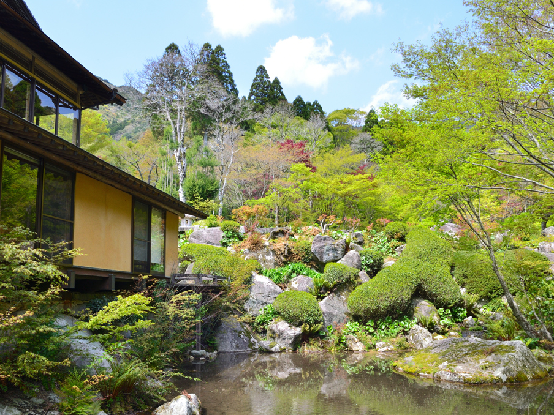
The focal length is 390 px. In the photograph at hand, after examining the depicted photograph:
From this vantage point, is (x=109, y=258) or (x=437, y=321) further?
(x=437, y=321)

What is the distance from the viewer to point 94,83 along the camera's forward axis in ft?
36.5

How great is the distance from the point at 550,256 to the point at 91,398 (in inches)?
690

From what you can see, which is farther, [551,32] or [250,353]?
[250,353]

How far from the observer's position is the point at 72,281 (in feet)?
24.9

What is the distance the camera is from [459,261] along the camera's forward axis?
15.9 m

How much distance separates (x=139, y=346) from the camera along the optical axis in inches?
313

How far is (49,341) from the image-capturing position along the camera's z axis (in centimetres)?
567

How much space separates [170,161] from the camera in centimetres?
2643

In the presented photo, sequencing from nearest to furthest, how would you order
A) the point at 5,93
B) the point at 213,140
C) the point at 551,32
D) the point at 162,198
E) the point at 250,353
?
the point at 551,32
the point at 5,93
the point at 162,198
the point at 250,353
the point at 213,140

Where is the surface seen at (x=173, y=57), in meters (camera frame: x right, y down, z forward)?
(-7.08, -10.21, 26.75)

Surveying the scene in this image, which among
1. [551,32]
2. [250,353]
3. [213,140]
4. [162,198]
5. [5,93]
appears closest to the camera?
[551,32]

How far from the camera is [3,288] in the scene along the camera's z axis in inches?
215

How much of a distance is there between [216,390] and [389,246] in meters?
13.4

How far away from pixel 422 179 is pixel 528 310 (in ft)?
18.8

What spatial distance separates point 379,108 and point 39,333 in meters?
10.8

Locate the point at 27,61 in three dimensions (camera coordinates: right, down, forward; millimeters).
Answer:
(-5758, -3371, 9107)

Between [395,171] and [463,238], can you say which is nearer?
[395,171]

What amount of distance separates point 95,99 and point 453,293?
46.4ft

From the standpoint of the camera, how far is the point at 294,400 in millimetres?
7726

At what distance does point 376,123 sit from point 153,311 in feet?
113

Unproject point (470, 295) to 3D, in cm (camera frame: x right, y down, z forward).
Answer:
(758, 345, 1522)

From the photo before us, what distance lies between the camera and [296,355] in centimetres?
1330
